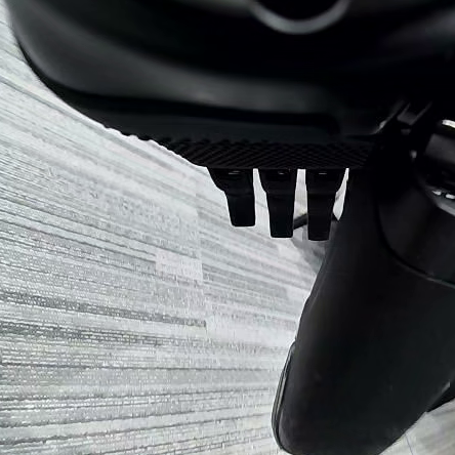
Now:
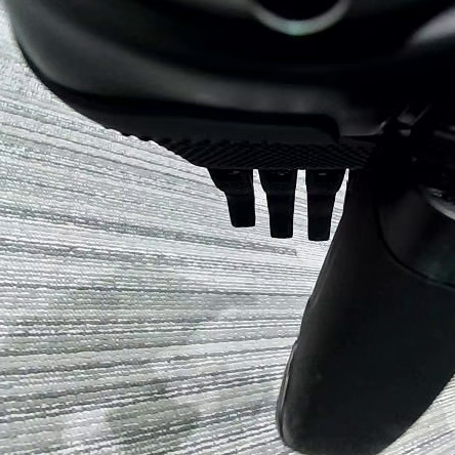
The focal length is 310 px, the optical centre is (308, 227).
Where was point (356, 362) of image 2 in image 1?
on the gripper
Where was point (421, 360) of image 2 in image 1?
on the gripper
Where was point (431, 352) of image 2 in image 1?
on the gripper
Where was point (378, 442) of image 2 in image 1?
on the gripper
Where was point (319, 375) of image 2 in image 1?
on the gripper
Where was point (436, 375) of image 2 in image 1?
on the gripper
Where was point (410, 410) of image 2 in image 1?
on the gripper
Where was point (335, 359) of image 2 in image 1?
on the gripper
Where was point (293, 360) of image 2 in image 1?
on the gripper
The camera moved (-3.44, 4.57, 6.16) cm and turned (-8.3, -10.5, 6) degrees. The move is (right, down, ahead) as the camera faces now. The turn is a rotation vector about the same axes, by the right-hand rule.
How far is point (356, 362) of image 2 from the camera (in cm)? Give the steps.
Same point in image 1: it moves with the camera, so can't triangulate
Estimated depth ≈ 8.2 cm
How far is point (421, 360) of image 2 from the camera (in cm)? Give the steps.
Same point in image 1: it moves with the camera, so can't triangulate
Estimated depth ≈ 7.7 cm
